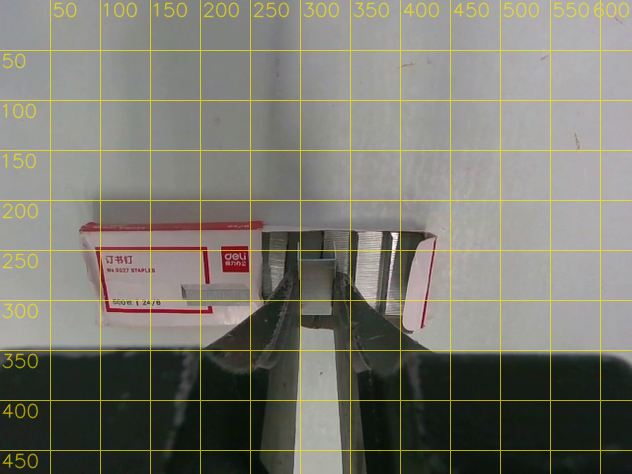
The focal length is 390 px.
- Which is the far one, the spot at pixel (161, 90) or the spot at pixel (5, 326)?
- The spot at pixel (5, 326).
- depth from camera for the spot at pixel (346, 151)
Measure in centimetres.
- 14.3 centimetres.
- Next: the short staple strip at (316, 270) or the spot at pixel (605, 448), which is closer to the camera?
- The spot at pixel (605, 448).
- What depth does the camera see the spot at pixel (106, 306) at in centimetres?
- 14.8 centimetres.
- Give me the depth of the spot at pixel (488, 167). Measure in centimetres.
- 14.4 centimetres.
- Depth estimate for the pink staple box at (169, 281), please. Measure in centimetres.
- 14.4 centimetres.
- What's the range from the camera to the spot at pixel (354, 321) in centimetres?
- 9.5 centimetres.
